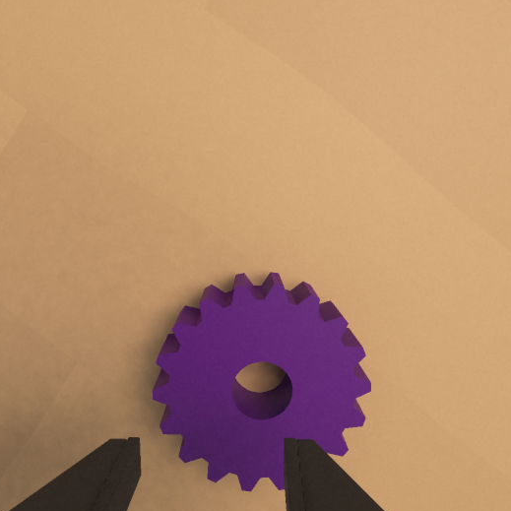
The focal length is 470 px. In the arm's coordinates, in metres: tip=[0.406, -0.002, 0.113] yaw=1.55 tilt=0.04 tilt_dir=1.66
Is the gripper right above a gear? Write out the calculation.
Gear: pixel (242, 414)
Spot straight below the gripper: (218, 400)
Gap right in the picture ≈ 0.006 m
Gap up in the picture ≈ -0.004 m
Picture right, in the arm's axes = (cos(yaw), sin(yaw)) = (cos(1.55), sin(1.55)) = (0.021, 1.000)
Picture up, in the arm's axes = (-sin(yaw), cos(yaw)) = (-1.000, 0.021)
Move = gap right × picture right + gap up × picture up = 0.006 × (0.021, 1.000) + (-0.004) × (-1.000, 0.021) = (0.004, 0.006) m
Goal = tip + move = (0.406, -0.002) + (0.004, 0.006) = (0.410, 0.004) m
Length of the move = √(0.004² + 0.006²) = 0.007 m
Lined up (within 0.02 m)? 0.007 < 0.02, so yes
